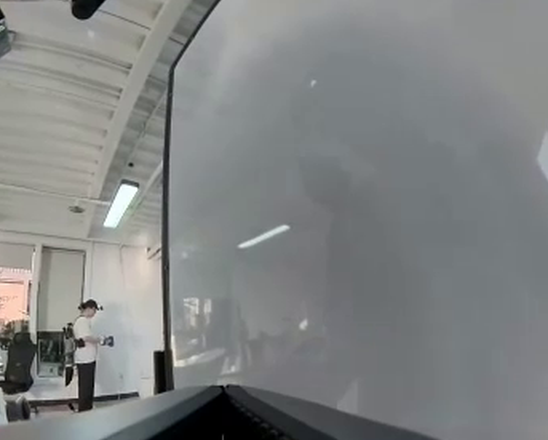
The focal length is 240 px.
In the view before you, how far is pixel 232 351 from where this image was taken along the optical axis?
0.189 metres

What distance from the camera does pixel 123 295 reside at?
10.285 ft

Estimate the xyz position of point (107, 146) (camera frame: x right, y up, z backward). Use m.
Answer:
(-1.434, 0.722, -1.844)

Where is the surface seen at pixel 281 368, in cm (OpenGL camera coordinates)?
(0.9, -10.4, -15.2)

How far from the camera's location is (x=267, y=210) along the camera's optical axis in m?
0.196

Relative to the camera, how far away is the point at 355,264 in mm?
138

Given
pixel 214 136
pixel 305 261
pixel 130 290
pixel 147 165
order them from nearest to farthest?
pixel 305 261 < pixel 214 136 < pixel 147 165 < pixel 130 290

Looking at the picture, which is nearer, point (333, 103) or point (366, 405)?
point (366, 405)

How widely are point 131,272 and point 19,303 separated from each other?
1891 mm

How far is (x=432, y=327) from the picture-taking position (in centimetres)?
10.2

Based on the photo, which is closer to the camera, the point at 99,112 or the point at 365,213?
the point at 365,213

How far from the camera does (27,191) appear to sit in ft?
6.305

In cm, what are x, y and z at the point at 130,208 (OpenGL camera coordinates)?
(-194.2, 21.6, -295.8)

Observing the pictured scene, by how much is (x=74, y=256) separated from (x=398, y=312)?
169.20 inches

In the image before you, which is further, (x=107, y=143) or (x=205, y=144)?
(x=107, y=143)

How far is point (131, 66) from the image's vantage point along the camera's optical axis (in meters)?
1.408

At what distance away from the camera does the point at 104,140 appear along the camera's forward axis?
1915 mm

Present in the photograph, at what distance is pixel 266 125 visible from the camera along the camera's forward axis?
217mm

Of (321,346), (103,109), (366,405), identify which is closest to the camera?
(366,405)

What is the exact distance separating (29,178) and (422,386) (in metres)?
3.353

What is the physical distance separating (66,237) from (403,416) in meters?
4.374

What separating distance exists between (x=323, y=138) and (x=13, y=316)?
4512mm

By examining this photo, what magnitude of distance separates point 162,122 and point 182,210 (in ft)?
6.649
